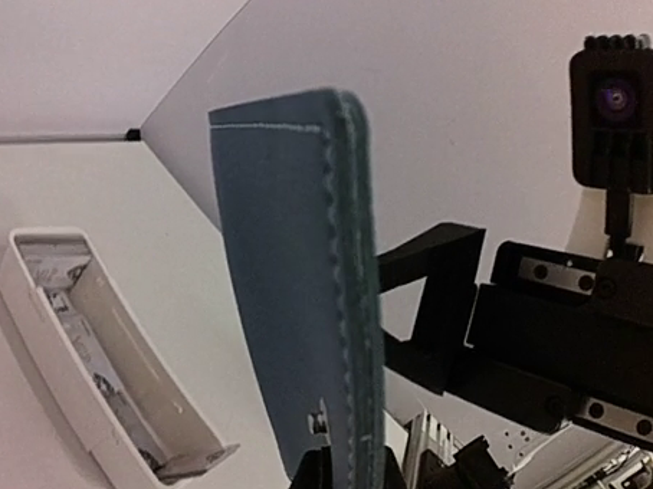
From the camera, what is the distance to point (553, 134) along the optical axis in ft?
2.314

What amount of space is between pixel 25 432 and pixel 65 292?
17.1cm

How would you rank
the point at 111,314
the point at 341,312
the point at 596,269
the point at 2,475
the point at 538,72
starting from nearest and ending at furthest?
the point at 341,312 < the point at 596,269 < the point at 2,475 < the point at 111,314 < the point at 538,72

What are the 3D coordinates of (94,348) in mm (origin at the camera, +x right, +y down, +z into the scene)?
(-219, 100, 423)

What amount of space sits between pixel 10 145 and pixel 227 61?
0.412 metres

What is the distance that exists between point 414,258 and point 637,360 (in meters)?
0.089

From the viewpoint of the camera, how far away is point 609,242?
6.71 inches

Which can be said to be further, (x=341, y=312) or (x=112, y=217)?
(x=112, y=217)

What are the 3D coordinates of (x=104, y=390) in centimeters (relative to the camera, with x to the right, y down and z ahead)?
(-19.8, 13.2, 39.7)

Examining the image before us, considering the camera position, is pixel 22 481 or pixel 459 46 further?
pixel 459 46

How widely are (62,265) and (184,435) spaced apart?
200mm

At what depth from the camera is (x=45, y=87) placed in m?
0.563

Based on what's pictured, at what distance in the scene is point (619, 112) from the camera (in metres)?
0.144

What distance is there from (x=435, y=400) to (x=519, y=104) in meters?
0.534

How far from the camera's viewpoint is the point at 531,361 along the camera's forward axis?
6.94 inches

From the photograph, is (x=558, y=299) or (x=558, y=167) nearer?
(x=558, y=299)

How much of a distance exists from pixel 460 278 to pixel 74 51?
0.598 metres

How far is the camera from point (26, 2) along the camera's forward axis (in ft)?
1.389

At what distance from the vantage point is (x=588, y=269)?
0.170m

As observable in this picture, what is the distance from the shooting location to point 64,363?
36.0 centimetres

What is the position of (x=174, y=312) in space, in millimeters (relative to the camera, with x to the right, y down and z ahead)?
(-190, 87, 595)

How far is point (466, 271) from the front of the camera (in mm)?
186

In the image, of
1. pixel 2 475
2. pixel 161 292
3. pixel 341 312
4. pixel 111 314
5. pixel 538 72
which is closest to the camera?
pixel 341 312
